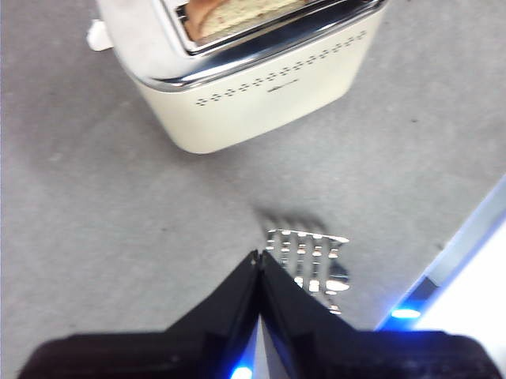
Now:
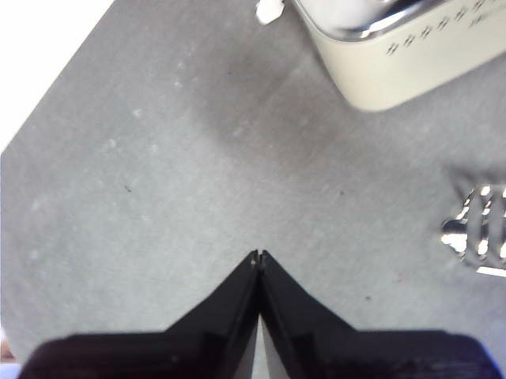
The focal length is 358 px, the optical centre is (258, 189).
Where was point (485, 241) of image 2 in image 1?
hidden
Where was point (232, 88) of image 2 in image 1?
[53, 110]
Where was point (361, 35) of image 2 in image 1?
[170, 87]
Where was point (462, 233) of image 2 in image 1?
hidden
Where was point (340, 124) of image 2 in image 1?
[167, 162]
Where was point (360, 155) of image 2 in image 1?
[183, 194]
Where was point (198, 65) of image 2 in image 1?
[14, 80]
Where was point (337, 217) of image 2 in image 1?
[157, 254]
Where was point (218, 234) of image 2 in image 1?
[19, 272]
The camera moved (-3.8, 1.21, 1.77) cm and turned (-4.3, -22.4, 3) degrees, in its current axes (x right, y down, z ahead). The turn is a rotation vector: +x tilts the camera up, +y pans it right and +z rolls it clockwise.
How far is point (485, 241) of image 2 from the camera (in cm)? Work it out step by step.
In image 1: hidden, so can't triangulate
Estimated depth ≈ 36.8 cm
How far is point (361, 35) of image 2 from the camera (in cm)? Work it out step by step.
In image 1: (170, 87)
Lens distortion: small
Corrected for the turn = (170, 87) rotated by (4.3, 22.4, -3) degrees = (306, 61)
Disparity in x = 306 - 361 = -55 px
Pixels from centre = 306 - 258 = 48 px
Depth = (focal length * move right - pixels from centre * move ahead) / disparity = (358 * (-3.8) - 48 * 1.77) / (-55) = (-1360.4 - 84.96) / (-55) = -1445.36 / (-55) = 26.3 cm
